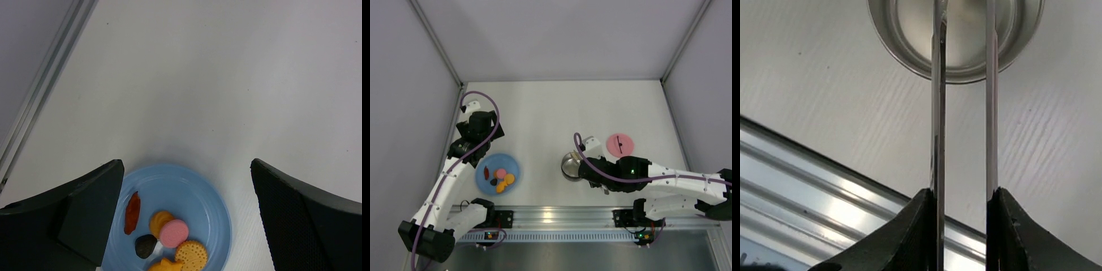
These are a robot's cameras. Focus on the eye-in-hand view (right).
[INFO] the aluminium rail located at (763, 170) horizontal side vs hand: left
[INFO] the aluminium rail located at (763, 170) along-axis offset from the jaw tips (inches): 4.2
